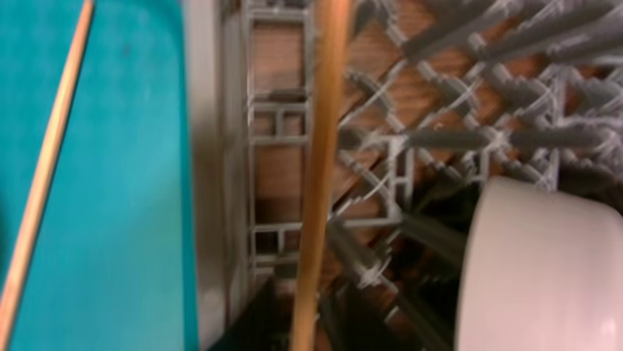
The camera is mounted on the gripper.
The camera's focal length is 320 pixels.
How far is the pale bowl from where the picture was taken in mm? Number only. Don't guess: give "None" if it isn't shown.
115

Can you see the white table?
no

